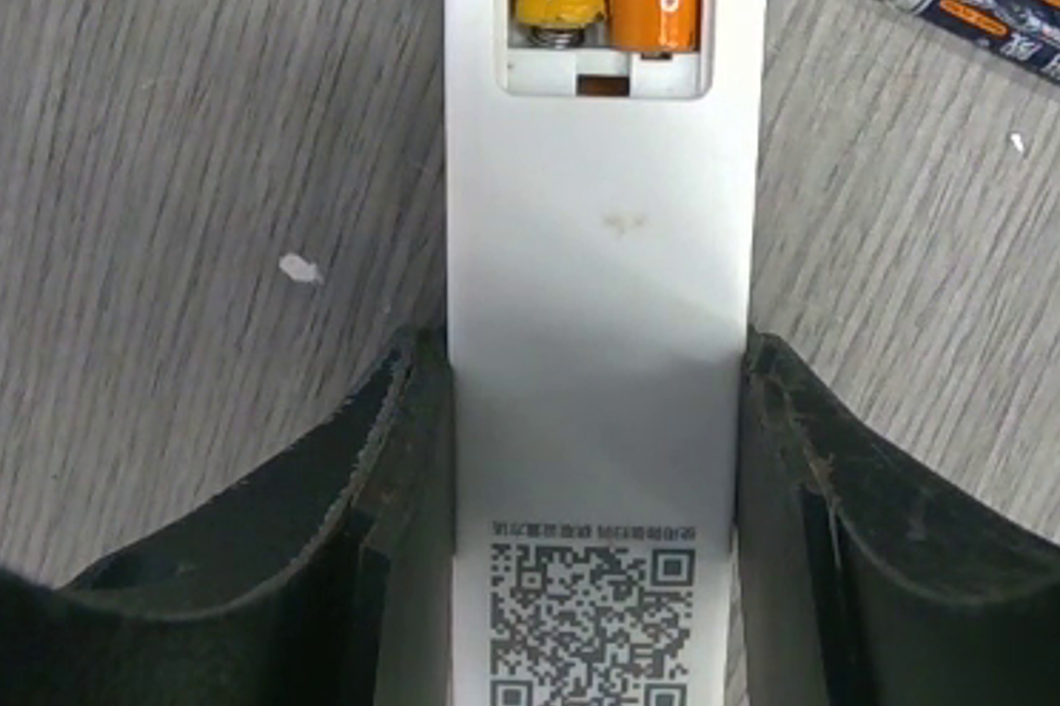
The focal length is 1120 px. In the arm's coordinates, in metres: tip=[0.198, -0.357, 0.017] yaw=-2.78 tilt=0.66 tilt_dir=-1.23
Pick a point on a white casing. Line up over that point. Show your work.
White casing: pixel (599, 209)
Spot straight below the gripper: (598, 353)
Offset right in the picture ≈ 0.000 m
Offset up in the picture ≈ 0.023 m
Picture right, in the arm's axes = (cos(yaw), sin(yaw)) = (cos(-2.78), sin(-2.78)) = (-0.935, -0.354)
Picture up, in the arm's axes = (-sin(yaw), cos(yaw)) = (0.354, -0.935)
Move = offset right × picture right + offset up × picture up = 0.000 × (-0.935, -0.354) + 0.023 × (0.354, -0.935) = (0.008, -0.022) m
Target = tip + move = (0.198, -0.357) + (0.008, -0.022) = (0.206, -0.379) m
Distance to move = √(0.008² + (-0.022)²) = 0.023 m
Lined up already (within 0.02 m)? 0.023 ≥ 0.02, so no
